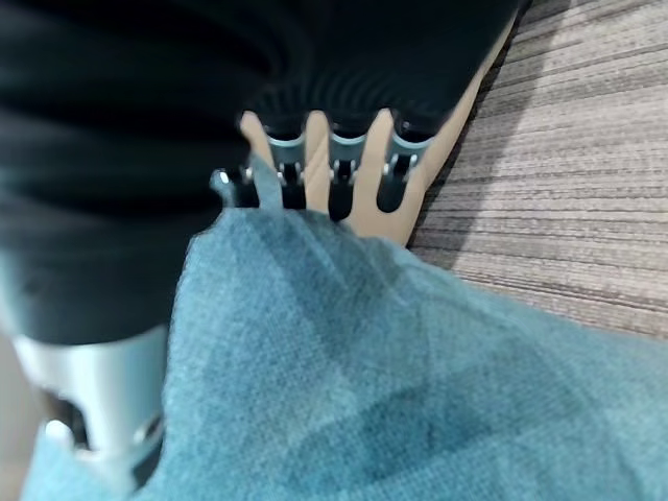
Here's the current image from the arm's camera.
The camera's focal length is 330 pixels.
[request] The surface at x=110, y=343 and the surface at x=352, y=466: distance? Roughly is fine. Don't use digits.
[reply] three inches
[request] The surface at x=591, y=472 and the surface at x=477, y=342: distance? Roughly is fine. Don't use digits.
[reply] two inches
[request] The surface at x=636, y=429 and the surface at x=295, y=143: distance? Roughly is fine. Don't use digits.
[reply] six inches
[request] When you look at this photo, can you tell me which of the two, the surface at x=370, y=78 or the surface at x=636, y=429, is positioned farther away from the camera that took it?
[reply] the surface at x=636, y=429
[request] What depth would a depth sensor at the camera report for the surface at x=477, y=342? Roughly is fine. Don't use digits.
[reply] five inches
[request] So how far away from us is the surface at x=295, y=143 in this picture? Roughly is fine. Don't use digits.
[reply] five inches
